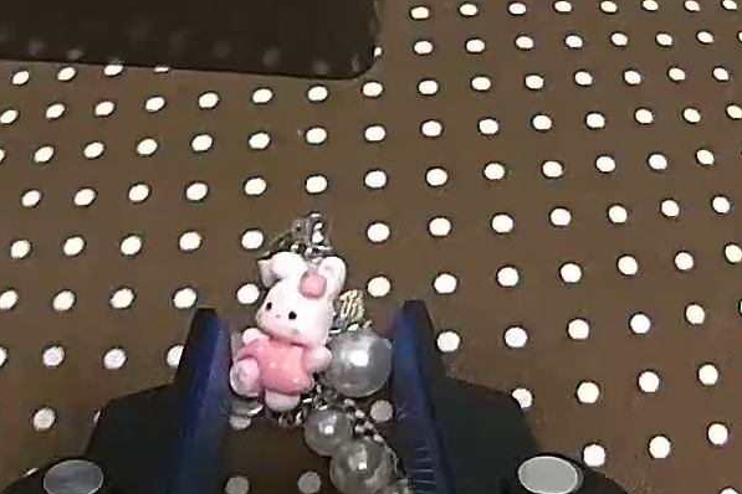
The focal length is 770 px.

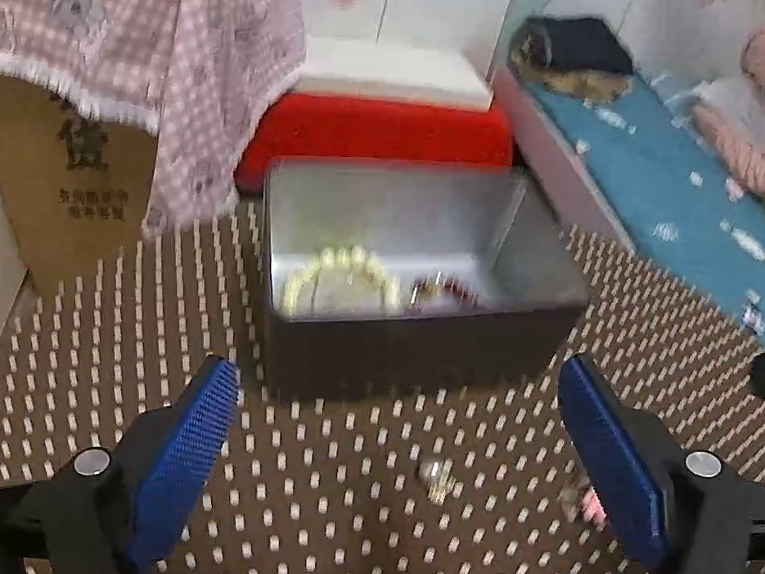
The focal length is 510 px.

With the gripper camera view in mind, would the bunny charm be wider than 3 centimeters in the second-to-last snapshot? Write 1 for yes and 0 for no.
0

